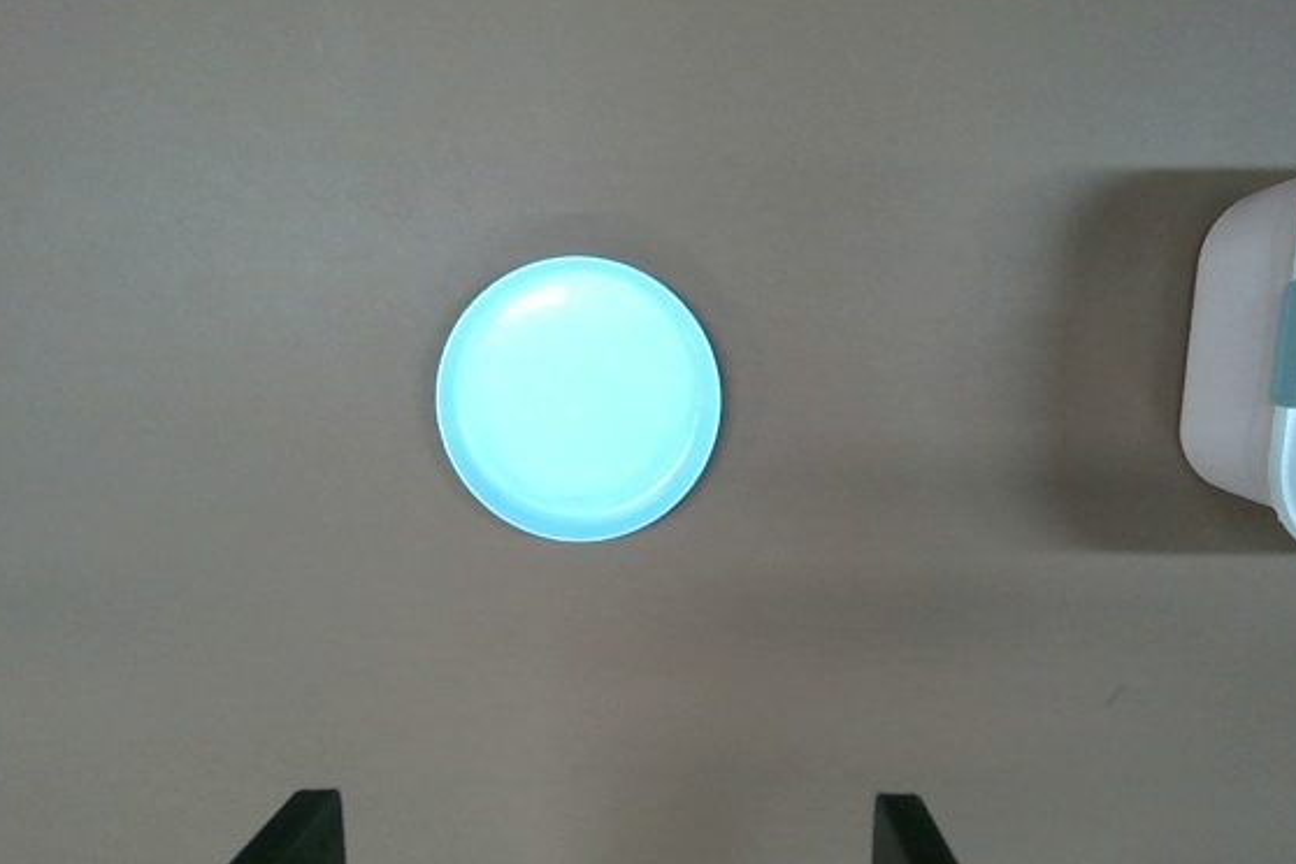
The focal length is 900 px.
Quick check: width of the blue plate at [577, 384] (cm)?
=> 18.4
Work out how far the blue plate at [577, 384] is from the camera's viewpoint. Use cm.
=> 60.1
